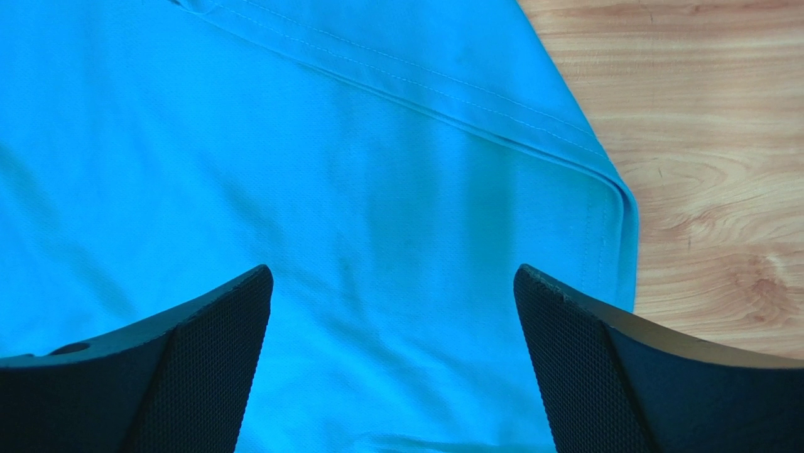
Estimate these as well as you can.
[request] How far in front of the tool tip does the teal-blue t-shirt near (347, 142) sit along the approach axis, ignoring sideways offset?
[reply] 3.5 inches
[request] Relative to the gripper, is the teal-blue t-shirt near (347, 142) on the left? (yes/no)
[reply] yes
